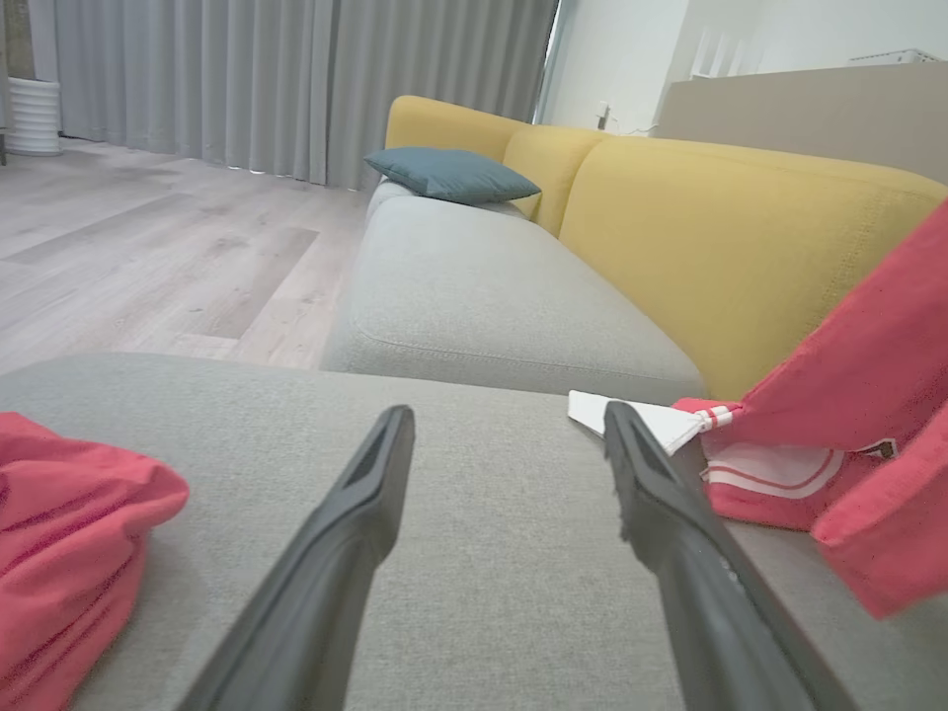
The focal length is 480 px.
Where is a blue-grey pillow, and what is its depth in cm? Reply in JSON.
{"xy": [454, 176], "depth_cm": 159.1}
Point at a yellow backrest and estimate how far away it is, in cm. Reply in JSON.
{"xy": [736, 233], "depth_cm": 78.0}
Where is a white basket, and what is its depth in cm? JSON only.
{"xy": [34, 95], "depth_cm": 223.3}
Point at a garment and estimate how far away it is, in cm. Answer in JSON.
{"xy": [20, 510], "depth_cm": 16.7}
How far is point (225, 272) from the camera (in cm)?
152.9
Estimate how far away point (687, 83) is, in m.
1.569
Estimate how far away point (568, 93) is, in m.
2.719
